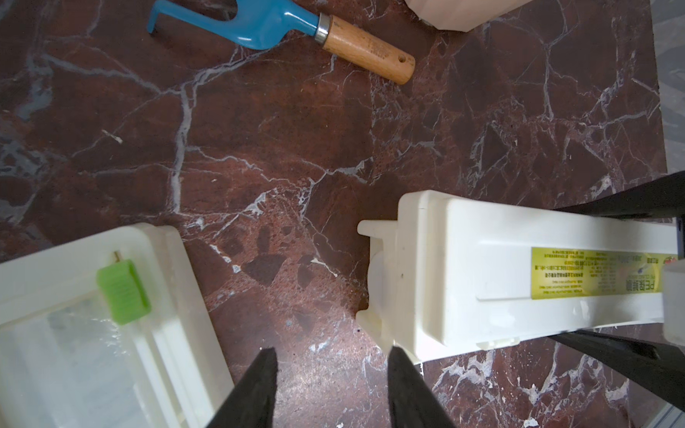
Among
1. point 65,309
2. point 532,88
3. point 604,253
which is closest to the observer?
point 65,309

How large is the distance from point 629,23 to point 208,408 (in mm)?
649

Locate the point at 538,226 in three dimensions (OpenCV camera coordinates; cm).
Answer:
(11.4, 0.7, 15.6)

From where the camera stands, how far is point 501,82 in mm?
295

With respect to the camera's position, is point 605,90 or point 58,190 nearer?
point 58,190

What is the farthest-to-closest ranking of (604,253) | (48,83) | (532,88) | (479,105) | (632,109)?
(632,109), (532,88), (479,105), (604,253), (48,83)

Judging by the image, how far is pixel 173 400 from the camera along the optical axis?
0.108m

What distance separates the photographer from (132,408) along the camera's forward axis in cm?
11.1

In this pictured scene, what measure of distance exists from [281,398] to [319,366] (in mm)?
36

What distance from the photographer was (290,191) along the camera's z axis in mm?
204

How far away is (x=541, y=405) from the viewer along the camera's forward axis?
33.0cm

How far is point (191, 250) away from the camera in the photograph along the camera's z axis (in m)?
0.178

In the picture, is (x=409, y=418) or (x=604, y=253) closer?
(x=409, y=418)

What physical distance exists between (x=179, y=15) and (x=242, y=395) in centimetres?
19.5

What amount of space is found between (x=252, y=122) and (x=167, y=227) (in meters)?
0.091

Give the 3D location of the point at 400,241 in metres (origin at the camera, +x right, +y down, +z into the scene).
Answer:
(0.033, 0.015, 0.152)

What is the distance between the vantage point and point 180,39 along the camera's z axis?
173 millimetres

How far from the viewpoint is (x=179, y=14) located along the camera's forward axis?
0.153 meters

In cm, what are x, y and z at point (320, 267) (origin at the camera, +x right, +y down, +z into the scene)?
(-1.9, 4.2, 21.5)

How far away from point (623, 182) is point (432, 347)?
0.459 m

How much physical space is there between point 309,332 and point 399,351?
0.457 ft

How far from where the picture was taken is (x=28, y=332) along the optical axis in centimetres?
9.3

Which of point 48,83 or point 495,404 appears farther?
point 495,404
